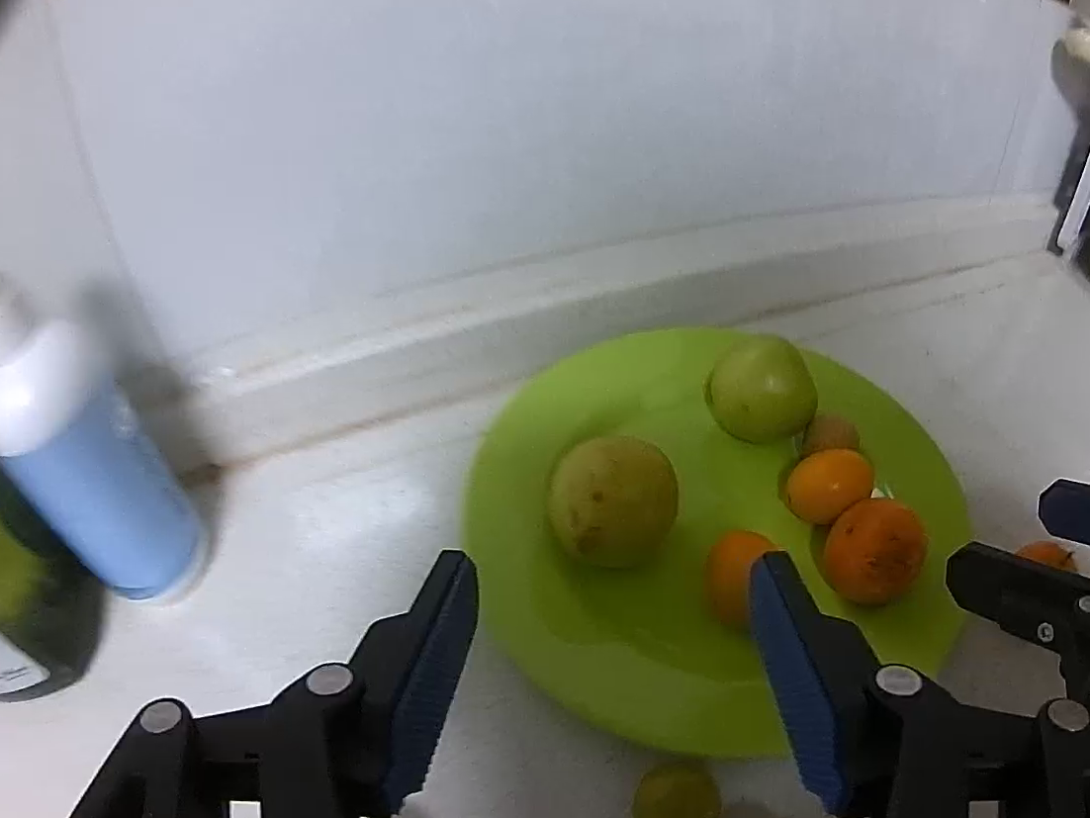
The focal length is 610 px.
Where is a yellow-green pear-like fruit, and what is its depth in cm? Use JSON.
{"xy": [613, 500], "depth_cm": 21.0}
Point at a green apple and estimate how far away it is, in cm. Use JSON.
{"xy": [762, 389], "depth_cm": 26.3}
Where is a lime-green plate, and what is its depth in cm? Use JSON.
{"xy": [621, 659], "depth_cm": 20.2}
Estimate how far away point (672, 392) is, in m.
0.306
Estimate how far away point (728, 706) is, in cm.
18.8
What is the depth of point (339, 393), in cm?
28.0
